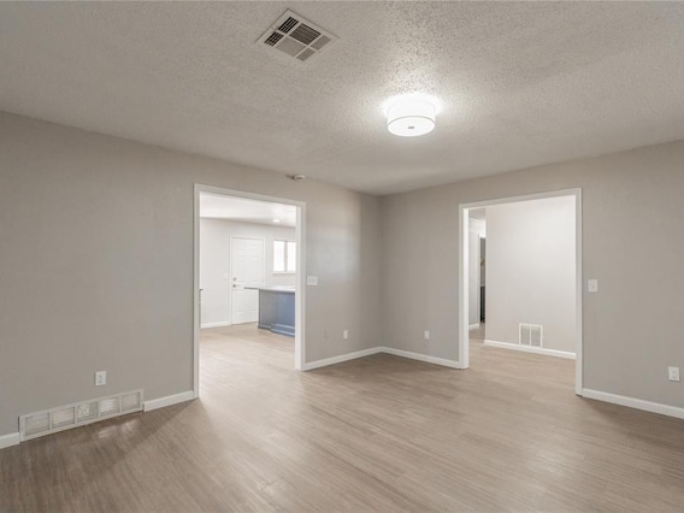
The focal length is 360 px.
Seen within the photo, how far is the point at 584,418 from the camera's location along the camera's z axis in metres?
3.22

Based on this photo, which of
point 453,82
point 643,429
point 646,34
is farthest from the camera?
point 643,429

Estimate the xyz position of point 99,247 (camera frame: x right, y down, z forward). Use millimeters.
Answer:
(-2160, -80, 3268)

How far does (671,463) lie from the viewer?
244 cm

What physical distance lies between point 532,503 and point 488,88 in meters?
2.59

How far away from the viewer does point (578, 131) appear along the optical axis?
10.2 feet

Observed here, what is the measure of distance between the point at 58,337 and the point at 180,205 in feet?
5.11

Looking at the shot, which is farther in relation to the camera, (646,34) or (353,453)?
(353,453)

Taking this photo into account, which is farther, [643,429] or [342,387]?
[342,387]

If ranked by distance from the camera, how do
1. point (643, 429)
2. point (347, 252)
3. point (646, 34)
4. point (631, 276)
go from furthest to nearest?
1. point (347, 252)
2. point (631, 276)
3. point (643, 429)
4. point (646, 34)

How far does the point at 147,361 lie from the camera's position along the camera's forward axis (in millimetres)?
3527

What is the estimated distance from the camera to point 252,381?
14.3 ft

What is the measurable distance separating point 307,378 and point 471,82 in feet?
12.0

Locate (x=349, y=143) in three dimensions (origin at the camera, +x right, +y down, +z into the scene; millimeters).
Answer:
(80, -1109, 3534)

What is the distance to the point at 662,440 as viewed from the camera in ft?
9.10

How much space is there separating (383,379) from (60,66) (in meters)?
4.10

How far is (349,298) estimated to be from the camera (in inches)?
216

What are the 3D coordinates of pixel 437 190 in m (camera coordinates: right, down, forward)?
(1.41, -0.97, 5.24)

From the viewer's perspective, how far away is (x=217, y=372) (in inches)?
185

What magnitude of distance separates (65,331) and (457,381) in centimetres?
403

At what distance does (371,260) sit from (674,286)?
12.2ft

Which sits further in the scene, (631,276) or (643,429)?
(631,276)

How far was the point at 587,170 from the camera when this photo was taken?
3.83m
